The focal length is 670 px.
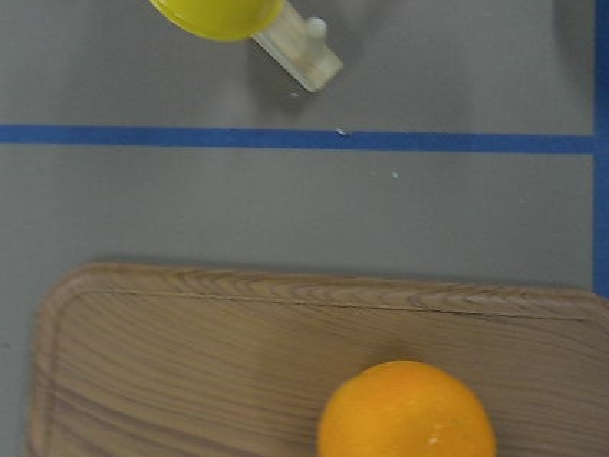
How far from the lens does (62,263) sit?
0.34 meters

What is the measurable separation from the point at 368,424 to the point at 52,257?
184 mm

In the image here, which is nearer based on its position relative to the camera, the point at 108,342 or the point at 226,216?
the point at 108,342

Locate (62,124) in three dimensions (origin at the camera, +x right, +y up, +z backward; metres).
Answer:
(-0.127, 0.055, -0.348)

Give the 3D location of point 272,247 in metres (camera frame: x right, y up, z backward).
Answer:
(-0.017, -0.010, -0.347)

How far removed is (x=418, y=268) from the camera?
1.147 feet

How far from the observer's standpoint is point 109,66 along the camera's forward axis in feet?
1.15

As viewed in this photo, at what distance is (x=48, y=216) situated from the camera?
34.4 cm

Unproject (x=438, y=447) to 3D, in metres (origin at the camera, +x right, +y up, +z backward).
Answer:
(0.055, -0.089, -0.272)

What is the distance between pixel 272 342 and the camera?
0.33 m

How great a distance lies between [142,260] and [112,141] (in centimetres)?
6.5

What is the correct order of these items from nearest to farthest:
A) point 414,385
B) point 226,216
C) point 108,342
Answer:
1. point 414,385
2. point 108,342
3. point 226,216

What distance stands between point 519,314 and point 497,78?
0.405 feet

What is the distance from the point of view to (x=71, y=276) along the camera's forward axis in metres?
0.33

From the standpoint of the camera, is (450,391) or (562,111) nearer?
(450,391)

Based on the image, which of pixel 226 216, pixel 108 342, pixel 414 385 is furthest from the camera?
pixel 226 216

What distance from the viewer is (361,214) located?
35.0 cm

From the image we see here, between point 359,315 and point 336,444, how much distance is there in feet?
0.23

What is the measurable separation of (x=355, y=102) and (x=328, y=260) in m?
0.08

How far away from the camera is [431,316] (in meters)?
0.33

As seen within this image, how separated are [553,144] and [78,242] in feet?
0.83

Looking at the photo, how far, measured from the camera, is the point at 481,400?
1.089 feet

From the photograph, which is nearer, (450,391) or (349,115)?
(450,391)
